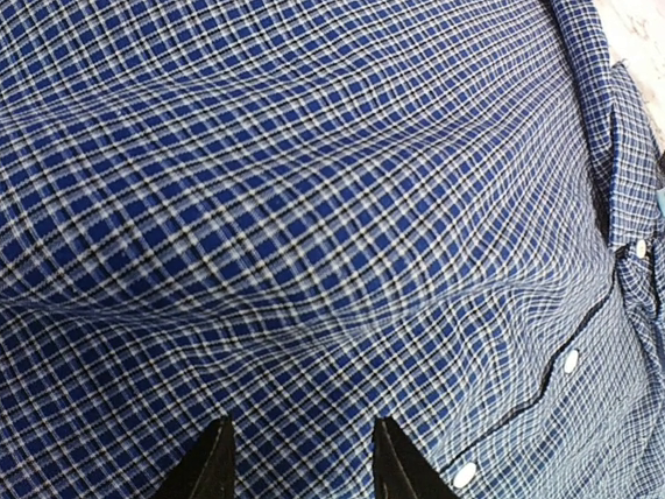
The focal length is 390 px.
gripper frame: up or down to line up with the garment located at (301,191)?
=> up
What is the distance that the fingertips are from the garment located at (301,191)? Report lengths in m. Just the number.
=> 0.062
